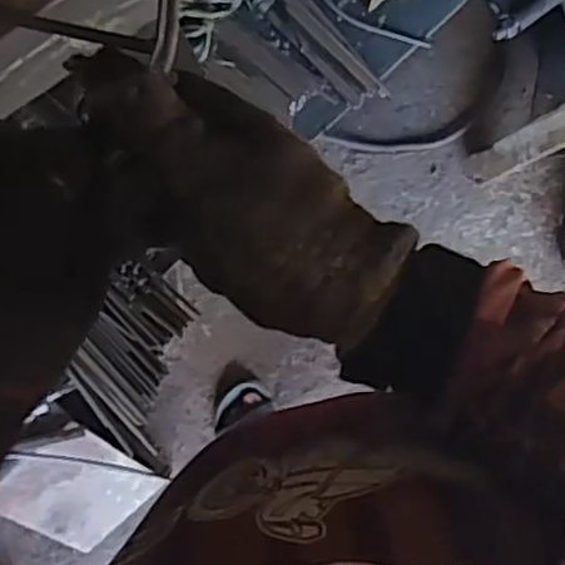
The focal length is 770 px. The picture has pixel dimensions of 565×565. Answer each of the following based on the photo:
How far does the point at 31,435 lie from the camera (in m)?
1.05

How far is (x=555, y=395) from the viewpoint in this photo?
0.30 m

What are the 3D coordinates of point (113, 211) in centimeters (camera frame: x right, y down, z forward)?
(-6.5, -2.9, 32.0)

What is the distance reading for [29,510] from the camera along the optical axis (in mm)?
1103

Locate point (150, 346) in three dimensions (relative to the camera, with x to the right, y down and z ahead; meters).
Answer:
(-0.139, 0.069, 0.882)

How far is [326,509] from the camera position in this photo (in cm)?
30.2

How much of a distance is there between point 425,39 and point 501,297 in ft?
2.23

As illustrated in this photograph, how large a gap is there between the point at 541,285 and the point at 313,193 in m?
1.11

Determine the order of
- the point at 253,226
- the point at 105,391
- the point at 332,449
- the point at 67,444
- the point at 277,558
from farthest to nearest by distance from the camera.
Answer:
the point at 67,444 → the point at 105,391 → the point at 332,449 → the point at 253,226 → the point at 277,558

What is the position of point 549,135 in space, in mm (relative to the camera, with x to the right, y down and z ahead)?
(403, -223, 1116)

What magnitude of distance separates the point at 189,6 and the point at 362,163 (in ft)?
1.64

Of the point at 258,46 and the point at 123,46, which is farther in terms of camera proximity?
the point at 258,46

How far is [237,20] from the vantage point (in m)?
0.90

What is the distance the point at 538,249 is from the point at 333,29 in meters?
0.59

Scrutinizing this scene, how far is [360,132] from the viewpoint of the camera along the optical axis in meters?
1.32

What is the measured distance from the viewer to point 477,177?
1.27 metres

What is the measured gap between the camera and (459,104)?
1.30m

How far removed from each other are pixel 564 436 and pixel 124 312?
63.1 centimetres

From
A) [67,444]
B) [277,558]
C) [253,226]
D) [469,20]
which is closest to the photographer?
[277,558]

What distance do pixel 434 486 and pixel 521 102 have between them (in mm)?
1100

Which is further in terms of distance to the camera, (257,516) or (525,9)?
(525,9)

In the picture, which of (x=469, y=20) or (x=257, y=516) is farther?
(x=469, y=20)

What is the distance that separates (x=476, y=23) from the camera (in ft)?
4.04
